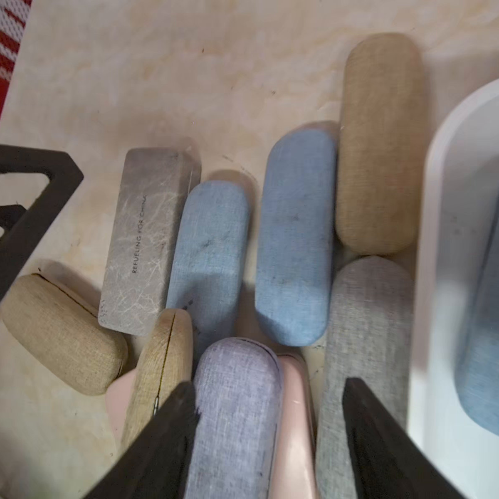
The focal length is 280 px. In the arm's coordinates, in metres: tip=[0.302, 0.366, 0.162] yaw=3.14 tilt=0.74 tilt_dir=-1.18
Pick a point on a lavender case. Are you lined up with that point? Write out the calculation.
Lavender case: at (236, 410)
Going straight down, the gripper lands at: (323, 350)
Gap right in the picture ≈ -0.046 m
Gap up in the picture ≈ -0.028 m
Picture right, in the arm's axes = (cos(yaw), sin(yaw)) = (cos(3.14), sin(3.14)) = (-1.000, 0.002)
Picture up, in the arm's axes = (-sin(yaw), cos(yaw)) = (-0.002, -1.000)
Move = gap right × picture right + gap up × picture up = -0.046 × (-1.000, 0.002) + (-0.028) × (-0.002, -1.000) = (0.046, 0.028) m
Goal = tip + move = (0.302, 0.366) + (0.046, 0.028) = (0.348, 0.394) m
Distance to move = √(0.046² + 0.028²) = 0.054 m
Lined up (within 0.02 m)? 0.054 ≥ 0.02, so no
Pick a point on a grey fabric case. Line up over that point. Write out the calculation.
Grey fabric case: at (362, 328)
Going straight down, the gripper lands at: (323, 350)
Gap right in the picture ≈ 0.032 m
Gap up in the picture ≈ 0.019 m
Picture right, in the arm's axes = (cos(yaw), sin(yaw)) = (cos(3.14), sin(3.14)) = (-1.000, 0.002)
Picture up, in the arm's axes = (-sin(yaw), cos(yaw)) = (-0.002, -1.000)
Move = gap right × picture right + gap up × picture up = 0.032 × (-1.000, 0.002) + 0.019 × (-0.002, -1.000) = (-0.032, -0.019) m
Goal = tip + move = (0.302, 0.366) + (-0.032, -0.019) = (0.270, 0.347) m
Distance to move = √((-0.032)² + (-0.019)²) = 0.037 m
Lined up already (within 0.02 m)? 0.037 ≥ 0.02, so no
